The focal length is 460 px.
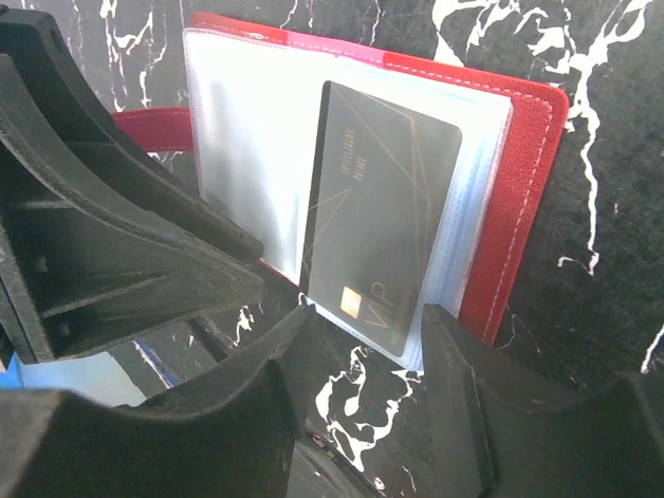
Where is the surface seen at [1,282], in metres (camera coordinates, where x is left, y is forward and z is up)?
(0.098, 0.146, -0.010)

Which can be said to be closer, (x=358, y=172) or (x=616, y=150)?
(x=616, y=150)

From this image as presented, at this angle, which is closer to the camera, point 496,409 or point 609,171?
point 496,409

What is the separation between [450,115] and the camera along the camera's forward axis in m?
0.130

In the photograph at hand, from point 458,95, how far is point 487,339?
0.079 metres

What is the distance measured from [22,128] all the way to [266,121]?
0.081 metres

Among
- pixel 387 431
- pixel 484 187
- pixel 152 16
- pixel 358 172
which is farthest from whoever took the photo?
pixel 152 16

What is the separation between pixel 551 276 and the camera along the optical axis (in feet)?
0.428

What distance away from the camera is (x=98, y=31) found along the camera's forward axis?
26.8 centimetres

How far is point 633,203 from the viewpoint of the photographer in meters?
0.110

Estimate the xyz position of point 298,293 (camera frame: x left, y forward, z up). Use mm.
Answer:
(15, 216, -21)

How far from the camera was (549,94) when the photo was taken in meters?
0.116

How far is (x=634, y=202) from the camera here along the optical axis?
0.359 ft

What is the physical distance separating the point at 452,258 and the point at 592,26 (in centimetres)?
7.2

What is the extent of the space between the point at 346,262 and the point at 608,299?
88 mm

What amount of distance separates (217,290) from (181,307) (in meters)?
0.016

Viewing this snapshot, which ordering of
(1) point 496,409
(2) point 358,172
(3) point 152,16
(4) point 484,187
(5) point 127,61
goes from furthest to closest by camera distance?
(5) point 127,61 → (3) point 152,16 → (2) point 358,172 → (4) point 484,187 → (1) point 496,409

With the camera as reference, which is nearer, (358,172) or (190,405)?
(190,405)

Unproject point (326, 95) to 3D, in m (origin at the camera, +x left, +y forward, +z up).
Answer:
(0.002, 0.158, 0.053)

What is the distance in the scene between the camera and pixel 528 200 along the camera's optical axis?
0.126m

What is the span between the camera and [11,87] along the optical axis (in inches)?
4.93

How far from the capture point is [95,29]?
0.269 meters

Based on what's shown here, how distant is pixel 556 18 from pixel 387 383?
14.6 cm
